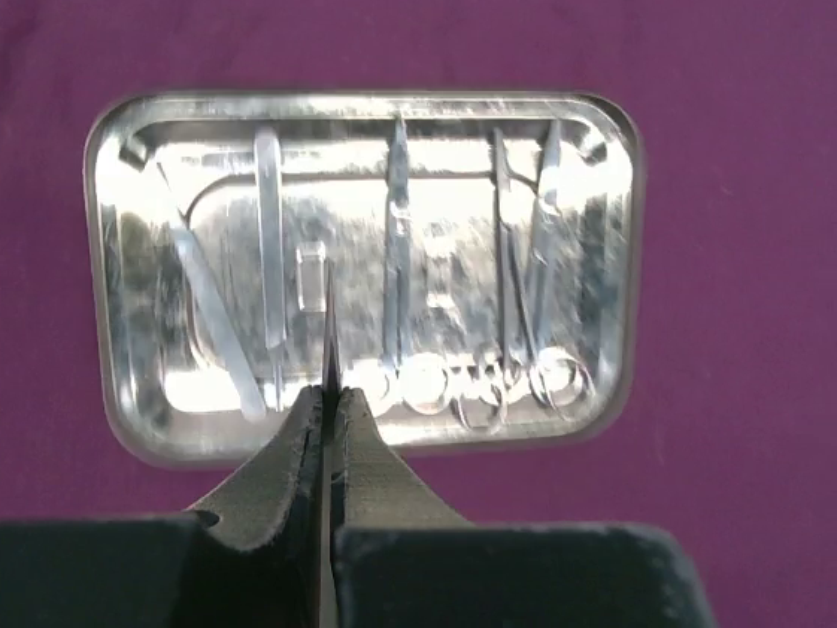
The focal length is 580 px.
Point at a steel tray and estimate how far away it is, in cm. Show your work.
Location: (473, 218)
Opposite edges: (94, 277), (634, 277)
Span in pixels = 634 − 94 = 540 px
Actual span ≈ 24.8 cm
Distance = focal length × actual span / span in pixels = 580 × 24.8 / 540 = 26.6 cm
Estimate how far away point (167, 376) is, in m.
0.26
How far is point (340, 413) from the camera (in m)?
0.12
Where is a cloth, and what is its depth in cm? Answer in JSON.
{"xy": [17, 36], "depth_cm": 23.4}
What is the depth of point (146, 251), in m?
0.25
